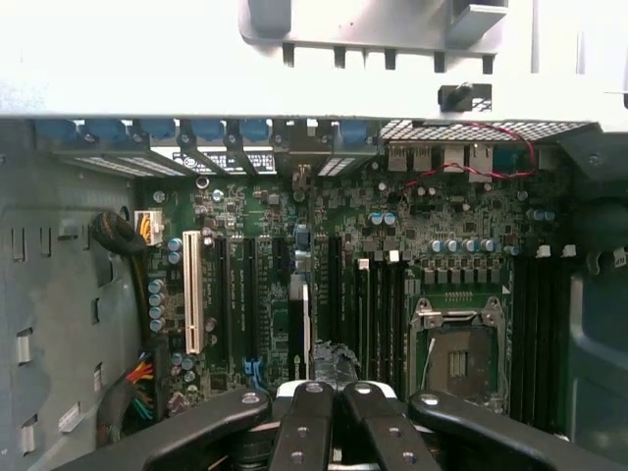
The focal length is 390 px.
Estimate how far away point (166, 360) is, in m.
0.273
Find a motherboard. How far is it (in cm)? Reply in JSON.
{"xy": [383, 265], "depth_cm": 28.3}
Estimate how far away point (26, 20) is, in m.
0.277
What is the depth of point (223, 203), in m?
0.279
